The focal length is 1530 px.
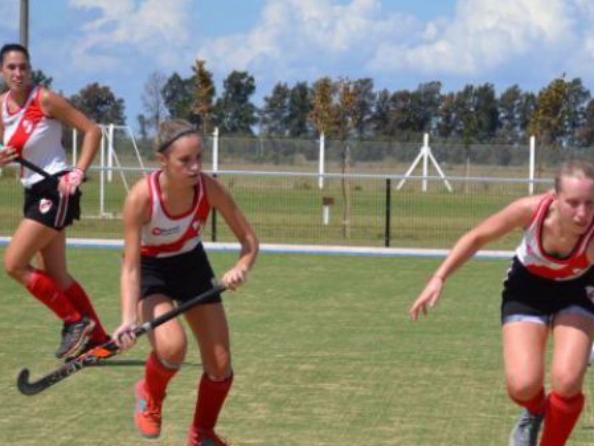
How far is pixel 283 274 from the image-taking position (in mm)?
19619

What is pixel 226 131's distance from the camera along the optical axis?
3035 inches

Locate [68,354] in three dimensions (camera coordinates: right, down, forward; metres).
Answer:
(-1.50, 0.86, 10.20)

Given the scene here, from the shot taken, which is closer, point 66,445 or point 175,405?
point 66,445

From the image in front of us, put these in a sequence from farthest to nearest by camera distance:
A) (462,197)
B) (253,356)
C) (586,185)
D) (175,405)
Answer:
1. (462,197)
2. (253,356)
3. (175,405)
4. (586,185)

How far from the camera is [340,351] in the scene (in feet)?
38.0

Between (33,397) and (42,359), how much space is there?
1.82 meters

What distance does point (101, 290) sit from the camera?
54.7 feet

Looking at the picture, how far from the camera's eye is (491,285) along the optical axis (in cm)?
1864

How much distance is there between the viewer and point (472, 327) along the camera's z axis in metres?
13.6

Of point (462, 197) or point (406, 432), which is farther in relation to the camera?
point (462, 197)

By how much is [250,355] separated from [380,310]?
3868 millimetres

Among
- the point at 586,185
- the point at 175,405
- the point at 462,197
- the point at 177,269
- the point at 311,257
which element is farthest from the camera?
the point at 462,197

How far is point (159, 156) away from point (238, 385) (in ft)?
10.1

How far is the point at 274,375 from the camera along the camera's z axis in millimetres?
10351

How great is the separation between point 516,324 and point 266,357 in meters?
4.48

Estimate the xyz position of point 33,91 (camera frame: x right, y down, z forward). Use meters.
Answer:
(-1.75, -0.87, 10.38)

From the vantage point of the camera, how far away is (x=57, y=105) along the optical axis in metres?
10.2

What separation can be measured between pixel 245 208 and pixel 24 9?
27.0ft

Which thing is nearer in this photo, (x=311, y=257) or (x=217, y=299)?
(x=217, y=299)

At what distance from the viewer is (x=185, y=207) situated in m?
7.37

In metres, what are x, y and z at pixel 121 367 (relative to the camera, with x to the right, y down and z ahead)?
(-1.22, 1.00, 10.73)

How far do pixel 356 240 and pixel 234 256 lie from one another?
223 inches
